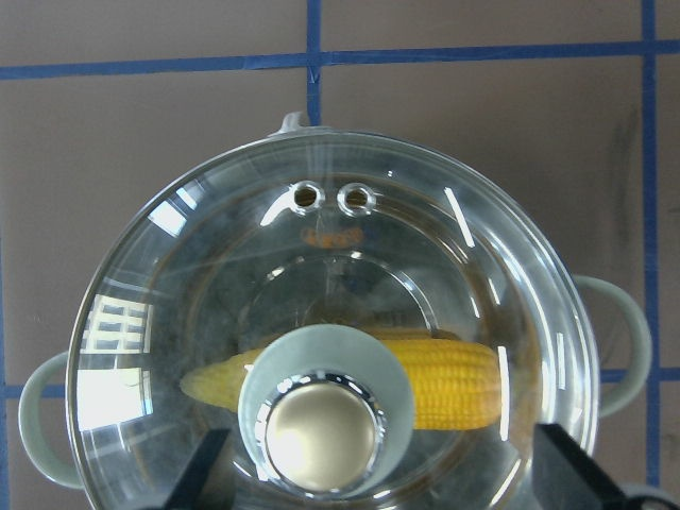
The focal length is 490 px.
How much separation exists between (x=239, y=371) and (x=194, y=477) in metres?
0.160

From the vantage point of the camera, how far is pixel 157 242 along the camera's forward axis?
9.18 inches

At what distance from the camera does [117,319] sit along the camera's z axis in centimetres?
23.1

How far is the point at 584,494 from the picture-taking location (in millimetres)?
107

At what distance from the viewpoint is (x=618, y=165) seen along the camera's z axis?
0.350m

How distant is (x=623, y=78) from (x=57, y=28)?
41.3 cm

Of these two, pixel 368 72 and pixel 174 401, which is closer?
pixel 174 401

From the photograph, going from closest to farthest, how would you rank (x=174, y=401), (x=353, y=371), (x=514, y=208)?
(x=353, y=371)
(x=514, y=208)
(x=174, y=401)

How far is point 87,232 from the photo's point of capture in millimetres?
362

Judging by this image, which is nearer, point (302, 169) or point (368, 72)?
point (302, 169)

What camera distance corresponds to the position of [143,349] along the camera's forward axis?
0.794 feet

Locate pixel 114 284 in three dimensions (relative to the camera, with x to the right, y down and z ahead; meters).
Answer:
(-0.107, 0.015, 0.227)

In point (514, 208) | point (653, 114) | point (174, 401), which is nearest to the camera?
point (514, 208)

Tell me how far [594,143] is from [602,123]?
1.6cm

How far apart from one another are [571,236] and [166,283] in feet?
0.899

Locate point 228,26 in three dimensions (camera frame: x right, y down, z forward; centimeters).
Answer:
(-8.6, -16.5, 35.7)

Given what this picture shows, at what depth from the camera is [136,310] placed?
0.236m

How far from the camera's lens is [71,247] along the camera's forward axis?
1.188 feet

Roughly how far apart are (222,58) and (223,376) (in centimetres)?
22.8

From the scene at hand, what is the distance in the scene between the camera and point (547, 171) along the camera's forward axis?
0.352 metres

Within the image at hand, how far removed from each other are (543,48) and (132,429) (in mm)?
356

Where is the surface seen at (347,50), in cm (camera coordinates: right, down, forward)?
(0.1, -14.6, 35.5)

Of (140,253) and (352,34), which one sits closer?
(140,253)
